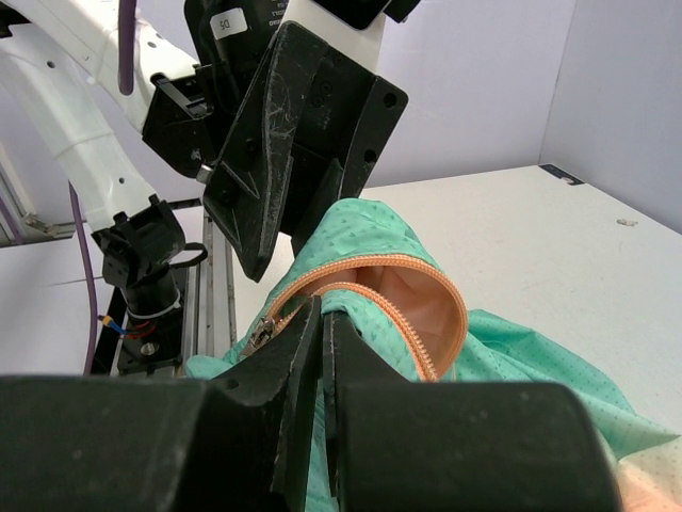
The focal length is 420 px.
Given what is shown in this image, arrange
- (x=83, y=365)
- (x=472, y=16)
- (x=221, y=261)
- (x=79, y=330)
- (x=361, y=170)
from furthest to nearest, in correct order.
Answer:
(x=472, y=16), (x=221, y=261), (x=79, y=330), (x=83, y=365), (x=361, y=170)

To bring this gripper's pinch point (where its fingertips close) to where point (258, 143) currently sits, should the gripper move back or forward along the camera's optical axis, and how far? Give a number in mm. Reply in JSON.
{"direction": "forward", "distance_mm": 58}

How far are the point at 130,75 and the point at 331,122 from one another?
0.625 ft

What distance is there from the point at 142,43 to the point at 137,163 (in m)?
0.472

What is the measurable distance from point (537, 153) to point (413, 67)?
36.8 centimetres

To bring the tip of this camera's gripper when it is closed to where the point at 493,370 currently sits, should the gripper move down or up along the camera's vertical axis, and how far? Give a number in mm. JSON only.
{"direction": "down", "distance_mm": 82}

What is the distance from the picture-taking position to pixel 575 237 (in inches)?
26.23

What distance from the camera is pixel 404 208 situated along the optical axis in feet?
2.516

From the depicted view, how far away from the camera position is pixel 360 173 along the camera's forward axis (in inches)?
8.32

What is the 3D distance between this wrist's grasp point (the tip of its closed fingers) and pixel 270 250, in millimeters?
36

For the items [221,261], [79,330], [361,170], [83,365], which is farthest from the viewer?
[221,261]

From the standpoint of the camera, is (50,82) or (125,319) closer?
(50,82)

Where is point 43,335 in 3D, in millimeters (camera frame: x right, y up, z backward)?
(-379, -93, -524)

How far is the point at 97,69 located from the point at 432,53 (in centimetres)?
60.8

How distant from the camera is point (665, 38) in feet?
2.093

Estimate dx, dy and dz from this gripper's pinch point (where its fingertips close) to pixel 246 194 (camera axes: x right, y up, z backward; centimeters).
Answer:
(-3.9, 4.9, -5.0)

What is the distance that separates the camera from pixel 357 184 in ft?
0.687

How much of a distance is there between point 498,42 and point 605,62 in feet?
0.628

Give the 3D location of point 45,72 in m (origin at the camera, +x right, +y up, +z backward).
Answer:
(-0.272, 0.175, -0.379)

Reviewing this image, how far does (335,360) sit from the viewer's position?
0.090 m

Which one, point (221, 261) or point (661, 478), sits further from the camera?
point (221, 261)

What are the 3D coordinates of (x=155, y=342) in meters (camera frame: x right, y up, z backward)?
(-0.222, -0.096, -0.494)

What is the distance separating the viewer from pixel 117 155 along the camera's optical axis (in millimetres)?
430

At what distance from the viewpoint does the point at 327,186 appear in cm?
21.4

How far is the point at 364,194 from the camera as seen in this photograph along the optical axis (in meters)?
0.820

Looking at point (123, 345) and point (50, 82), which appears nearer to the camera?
point (50, 82)

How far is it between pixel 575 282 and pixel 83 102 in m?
0.627
